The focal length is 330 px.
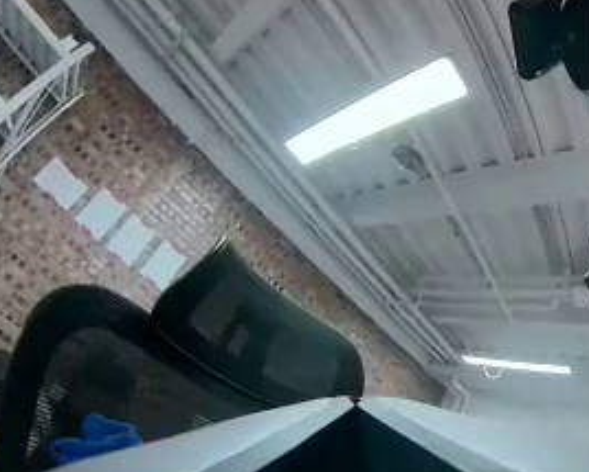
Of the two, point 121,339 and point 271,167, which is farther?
point 271,167

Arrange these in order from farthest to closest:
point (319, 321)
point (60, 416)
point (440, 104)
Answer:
point (440, 104)
point (319, 321)
point (60, 416)

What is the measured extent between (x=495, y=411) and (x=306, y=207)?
11.427 ft

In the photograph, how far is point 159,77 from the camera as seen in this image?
2332 millimetres

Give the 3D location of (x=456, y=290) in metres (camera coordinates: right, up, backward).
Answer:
(1.522, -0.535, -2.903)

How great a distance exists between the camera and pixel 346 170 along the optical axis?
2742mm

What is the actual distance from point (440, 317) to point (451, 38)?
9.026 feet

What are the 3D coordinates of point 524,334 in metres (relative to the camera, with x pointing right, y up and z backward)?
(2.513, -1.131, -3.089)

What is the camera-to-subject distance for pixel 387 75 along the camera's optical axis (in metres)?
1.880

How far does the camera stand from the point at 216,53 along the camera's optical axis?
6.897 ft

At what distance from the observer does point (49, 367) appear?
0.270 metres

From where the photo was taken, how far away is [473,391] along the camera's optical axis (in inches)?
148.76

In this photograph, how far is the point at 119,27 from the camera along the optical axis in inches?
84.75

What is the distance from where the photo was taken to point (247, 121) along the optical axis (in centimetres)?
240.9

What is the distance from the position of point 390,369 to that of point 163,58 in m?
3.812

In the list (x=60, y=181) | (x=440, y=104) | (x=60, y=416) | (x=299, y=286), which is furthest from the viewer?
(x=299, y=286)

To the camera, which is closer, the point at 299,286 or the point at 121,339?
the point at 121,339

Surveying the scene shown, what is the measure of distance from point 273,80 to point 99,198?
1478 millimetres

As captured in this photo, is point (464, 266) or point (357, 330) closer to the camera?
point (464, 266)

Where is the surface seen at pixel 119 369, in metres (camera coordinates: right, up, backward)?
(-0.184, -0.138, -0.322)

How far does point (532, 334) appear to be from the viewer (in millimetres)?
3014

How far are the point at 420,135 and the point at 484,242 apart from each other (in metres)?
1.130

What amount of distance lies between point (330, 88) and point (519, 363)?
3003mm
